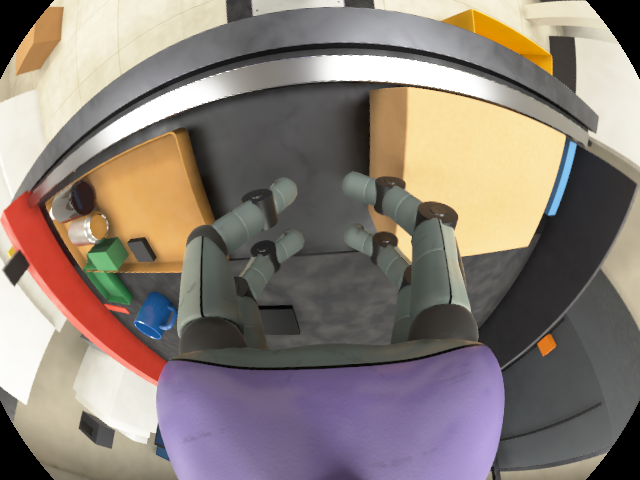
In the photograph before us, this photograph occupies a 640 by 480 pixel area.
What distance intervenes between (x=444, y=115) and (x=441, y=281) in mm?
134

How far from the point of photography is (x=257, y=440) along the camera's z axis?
0.020 meters

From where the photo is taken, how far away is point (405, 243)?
18.9 centimetres

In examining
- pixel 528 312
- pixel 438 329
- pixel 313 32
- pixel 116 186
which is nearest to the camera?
pixel 438 329

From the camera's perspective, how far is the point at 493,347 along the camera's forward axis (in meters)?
0.486

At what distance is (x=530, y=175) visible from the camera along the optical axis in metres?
0.140

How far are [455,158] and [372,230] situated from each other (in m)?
0.185

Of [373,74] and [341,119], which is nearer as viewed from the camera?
[373,74]

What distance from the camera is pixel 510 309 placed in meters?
0.436

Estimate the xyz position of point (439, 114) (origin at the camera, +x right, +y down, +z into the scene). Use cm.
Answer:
(8.5, -8.9, 11.9)

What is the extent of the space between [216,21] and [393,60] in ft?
3.745

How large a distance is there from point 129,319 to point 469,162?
3.043ft

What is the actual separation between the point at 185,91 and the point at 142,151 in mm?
137

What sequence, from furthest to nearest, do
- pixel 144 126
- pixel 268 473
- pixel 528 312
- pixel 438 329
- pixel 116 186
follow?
pixel 528 312 > pixel 116 186 > pixel 144 126 > pixel 438 329 > pixel 268 473

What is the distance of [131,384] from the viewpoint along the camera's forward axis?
1.276m

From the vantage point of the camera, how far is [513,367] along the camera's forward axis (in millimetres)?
922

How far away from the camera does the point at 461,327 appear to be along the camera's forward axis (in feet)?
0.126

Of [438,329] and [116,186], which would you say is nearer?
[438,329]

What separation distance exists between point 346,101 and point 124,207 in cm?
38.8

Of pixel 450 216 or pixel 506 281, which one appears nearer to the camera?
pixel 450 216

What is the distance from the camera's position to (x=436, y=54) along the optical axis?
14.6cm

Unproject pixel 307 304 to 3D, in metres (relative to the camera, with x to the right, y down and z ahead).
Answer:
(-0.025, 0.127, 0.411)

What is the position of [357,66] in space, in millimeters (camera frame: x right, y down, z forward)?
(34, -155, 148)
